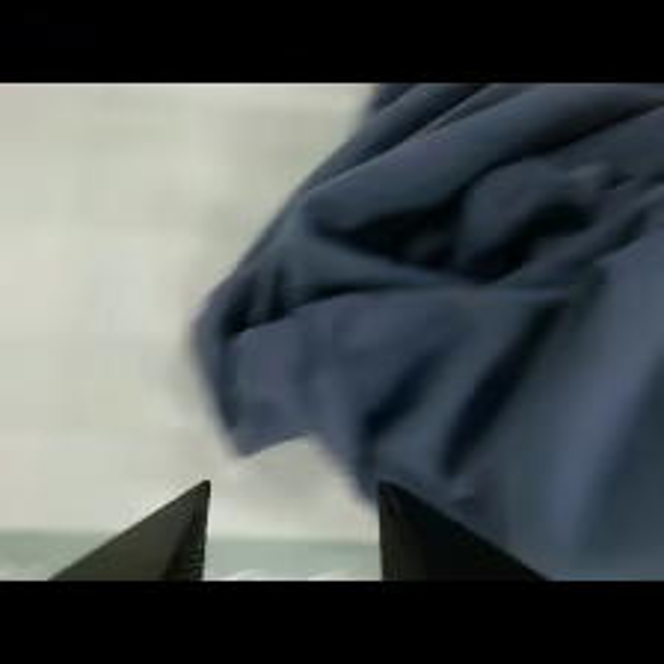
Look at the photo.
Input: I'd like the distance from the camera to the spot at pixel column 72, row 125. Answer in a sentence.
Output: I'd estimate 27.6 centimetres.
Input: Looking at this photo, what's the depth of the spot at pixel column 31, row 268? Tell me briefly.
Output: Close to 27.6 centimetres.
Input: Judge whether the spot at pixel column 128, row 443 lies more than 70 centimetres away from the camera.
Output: no
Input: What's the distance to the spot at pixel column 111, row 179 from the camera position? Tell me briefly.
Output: 27.9 centimetres from the camera.
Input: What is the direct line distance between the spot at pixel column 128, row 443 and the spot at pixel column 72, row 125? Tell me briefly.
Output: 13.2 centimetres or so.
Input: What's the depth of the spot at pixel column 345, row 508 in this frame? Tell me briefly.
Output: Approximately 30.9 centimetres.
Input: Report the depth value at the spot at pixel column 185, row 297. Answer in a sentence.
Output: It's roughly 28.7 centimetres from the lens.
